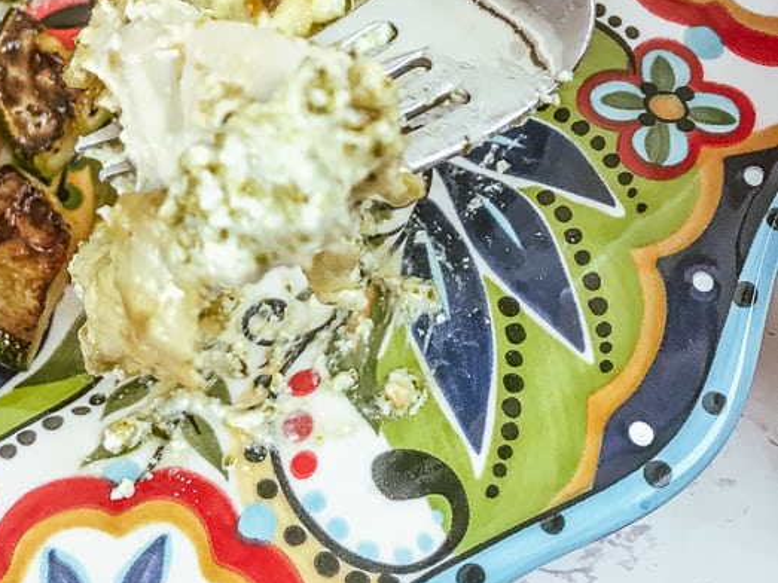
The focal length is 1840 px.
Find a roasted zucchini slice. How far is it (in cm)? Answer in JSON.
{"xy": [9, 265], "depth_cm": 33.1}
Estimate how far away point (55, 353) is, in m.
0.331
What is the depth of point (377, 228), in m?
0.326
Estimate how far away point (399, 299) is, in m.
0.319
